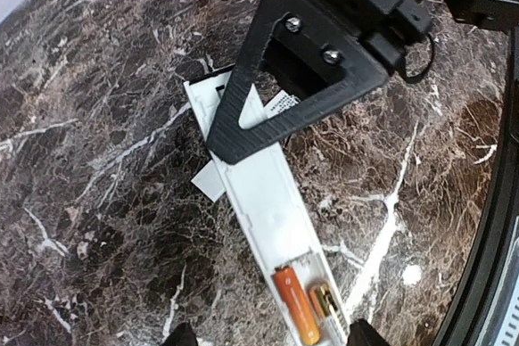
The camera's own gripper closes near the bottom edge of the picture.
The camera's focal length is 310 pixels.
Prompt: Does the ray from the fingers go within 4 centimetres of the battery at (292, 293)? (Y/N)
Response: Y

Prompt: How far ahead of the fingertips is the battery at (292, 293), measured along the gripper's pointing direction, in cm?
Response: 3.5 centimetres

